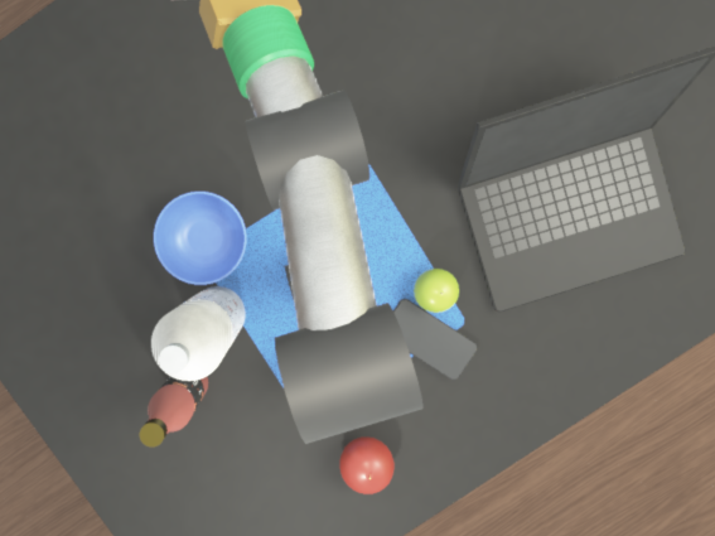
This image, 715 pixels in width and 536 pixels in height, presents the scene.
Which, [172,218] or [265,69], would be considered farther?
[172,218]

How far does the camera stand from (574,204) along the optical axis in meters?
0.938

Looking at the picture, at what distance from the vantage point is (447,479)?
969mm

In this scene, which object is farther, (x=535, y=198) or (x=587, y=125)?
(x=535, y=198)

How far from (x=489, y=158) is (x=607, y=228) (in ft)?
0.794

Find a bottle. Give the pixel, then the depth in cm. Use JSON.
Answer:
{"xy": [198, 333], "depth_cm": 65.3}

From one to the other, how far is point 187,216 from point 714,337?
1.422 m

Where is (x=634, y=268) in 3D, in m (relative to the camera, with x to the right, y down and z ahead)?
(0.425, 0.000, 0.955)

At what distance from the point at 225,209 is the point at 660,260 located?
2.217 feet

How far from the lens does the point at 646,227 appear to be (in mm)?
951

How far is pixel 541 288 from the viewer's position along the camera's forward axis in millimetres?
945

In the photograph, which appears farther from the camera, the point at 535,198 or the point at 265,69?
the point at 535,198

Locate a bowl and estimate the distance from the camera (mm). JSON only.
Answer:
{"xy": [199, 237], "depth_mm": 899}

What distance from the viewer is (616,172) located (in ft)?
3.082

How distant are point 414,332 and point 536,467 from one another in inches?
35.07

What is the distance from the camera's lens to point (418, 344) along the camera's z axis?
93.8 centimetres

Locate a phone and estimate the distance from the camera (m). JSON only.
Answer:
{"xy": [434, 339], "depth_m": 0.940}

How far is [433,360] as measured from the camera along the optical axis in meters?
0.942

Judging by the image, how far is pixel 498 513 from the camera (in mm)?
1619

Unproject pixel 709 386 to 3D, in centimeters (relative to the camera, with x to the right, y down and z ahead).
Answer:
(91.4, 31.0, 163.9)
